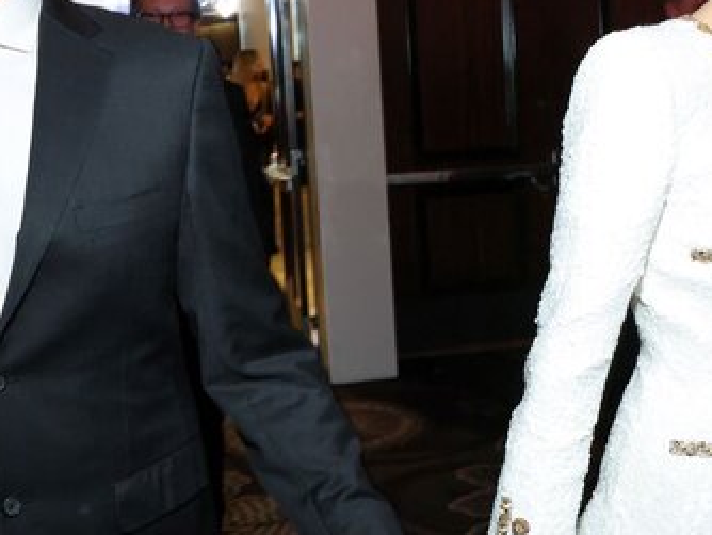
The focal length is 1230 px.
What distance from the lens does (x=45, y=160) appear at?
1328 millimetres

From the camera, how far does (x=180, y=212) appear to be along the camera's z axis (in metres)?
1.41

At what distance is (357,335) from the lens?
5810 mm

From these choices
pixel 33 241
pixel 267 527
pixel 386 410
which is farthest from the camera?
pixel 386 410

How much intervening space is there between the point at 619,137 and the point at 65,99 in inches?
24.4

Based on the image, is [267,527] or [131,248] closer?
[131,248]

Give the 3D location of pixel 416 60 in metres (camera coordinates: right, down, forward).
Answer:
(0.30, -1.03, 6.05)

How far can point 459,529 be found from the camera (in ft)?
13.1

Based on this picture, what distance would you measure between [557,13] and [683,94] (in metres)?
5.01

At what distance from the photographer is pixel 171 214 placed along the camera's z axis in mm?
1399

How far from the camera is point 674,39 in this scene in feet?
4.66

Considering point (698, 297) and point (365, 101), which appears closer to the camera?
point (698, 297)

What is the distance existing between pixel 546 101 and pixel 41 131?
5.15 m

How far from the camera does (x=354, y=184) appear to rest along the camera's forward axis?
571 cm

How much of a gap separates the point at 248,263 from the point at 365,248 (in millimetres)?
4316

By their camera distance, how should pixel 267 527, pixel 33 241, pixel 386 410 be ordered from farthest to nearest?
pixel 386 410 → pixel 267 527 → pixel 33 241

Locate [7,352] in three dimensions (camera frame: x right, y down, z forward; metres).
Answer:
(-0.37, 0.09, 1.30)

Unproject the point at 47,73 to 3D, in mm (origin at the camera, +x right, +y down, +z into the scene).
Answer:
(-347, -218, 1368)

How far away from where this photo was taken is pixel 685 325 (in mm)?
1403

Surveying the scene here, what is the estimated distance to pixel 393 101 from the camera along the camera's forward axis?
6.04 m

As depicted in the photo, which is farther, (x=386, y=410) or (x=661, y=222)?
(x=386, y=410)

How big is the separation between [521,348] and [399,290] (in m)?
0.70

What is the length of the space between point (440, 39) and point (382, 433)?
6.90ft
